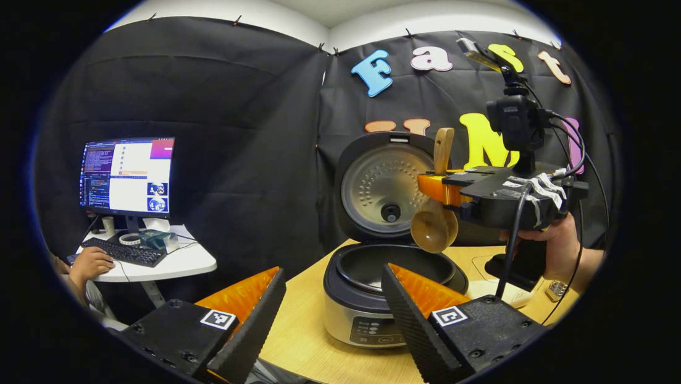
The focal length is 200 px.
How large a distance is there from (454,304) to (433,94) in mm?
914

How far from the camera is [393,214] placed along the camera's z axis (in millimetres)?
354

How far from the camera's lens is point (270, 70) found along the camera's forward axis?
76.6 cm

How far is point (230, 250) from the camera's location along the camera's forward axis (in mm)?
759

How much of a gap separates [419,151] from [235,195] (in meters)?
0.76

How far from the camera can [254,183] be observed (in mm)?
820

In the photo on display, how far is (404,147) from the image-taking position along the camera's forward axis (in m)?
0.29

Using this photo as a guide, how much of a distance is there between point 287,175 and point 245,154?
0.769 feet

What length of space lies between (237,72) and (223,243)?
896 mm

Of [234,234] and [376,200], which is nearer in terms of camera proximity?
[376,200]

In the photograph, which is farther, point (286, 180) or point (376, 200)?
point (286, 180)

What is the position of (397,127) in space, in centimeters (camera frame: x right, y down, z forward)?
(26.1, -33.0, 81.4)

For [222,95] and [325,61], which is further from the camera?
[325,61]

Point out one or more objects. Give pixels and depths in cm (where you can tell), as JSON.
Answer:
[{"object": "small white desk", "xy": [182, 263], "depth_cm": 35.2}, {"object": "emptied wooden spoon", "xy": [435, 226]}, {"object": "rice cooker", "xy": [373, 290], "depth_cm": 20.9}, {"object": "light wooden table", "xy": [300, 334], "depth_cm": 24.7}, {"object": "lit monitor", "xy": [126, 175]}, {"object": "keyboard", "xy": [123, 251]}]

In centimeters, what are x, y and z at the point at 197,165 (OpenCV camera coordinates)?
(-57.6, -11.8, 63.4)

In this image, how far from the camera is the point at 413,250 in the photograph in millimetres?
348

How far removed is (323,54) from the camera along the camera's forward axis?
3.309 feet

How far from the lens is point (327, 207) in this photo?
0.97m
